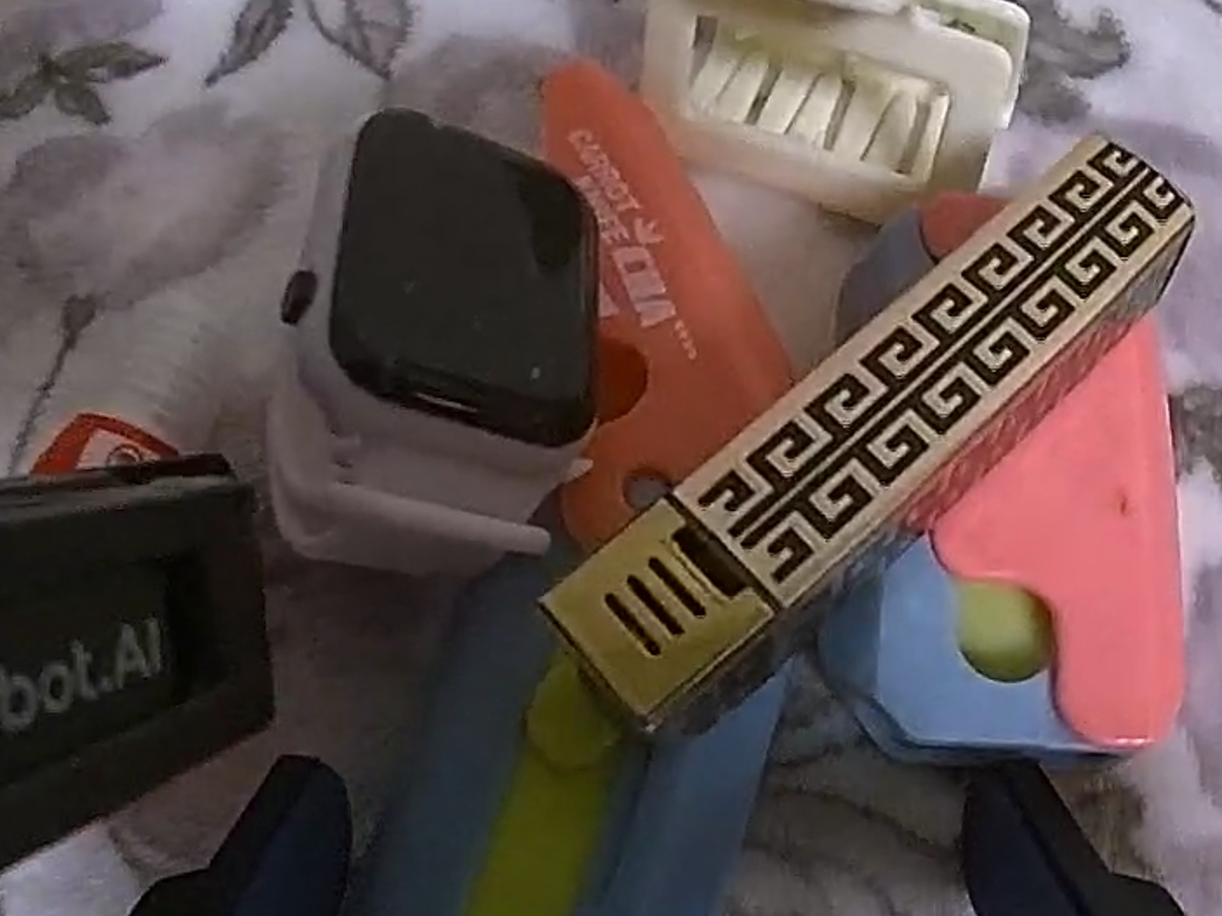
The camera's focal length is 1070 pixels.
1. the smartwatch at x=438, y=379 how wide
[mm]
Maybe 32 mm.
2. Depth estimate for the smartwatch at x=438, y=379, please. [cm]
Somewhere near 10.1 cm.
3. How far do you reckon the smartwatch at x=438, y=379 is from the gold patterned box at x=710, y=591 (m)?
Close to 0.033 m.
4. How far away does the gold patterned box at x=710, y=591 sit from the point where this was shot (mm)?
The depth is 92 mm.
